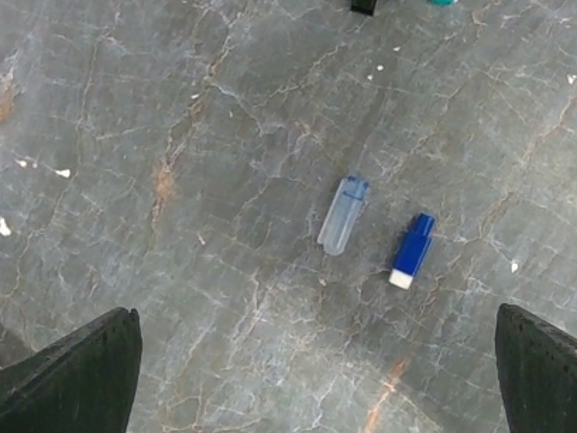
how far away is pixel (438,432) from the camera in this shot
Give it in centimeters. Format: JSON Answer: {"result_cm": 34.0}
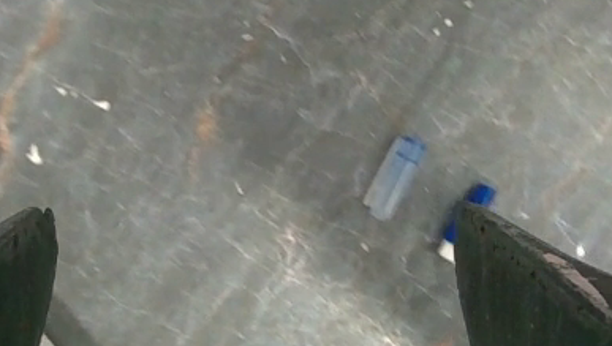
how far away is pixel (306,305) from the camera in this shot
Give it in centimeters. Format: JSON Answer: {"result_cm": 36.3}
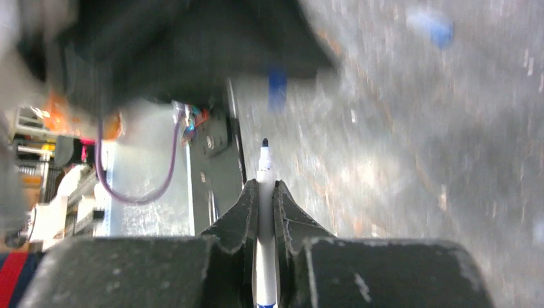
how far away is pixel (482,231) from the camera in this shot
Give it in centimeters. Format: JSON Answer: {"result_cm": 19.3}
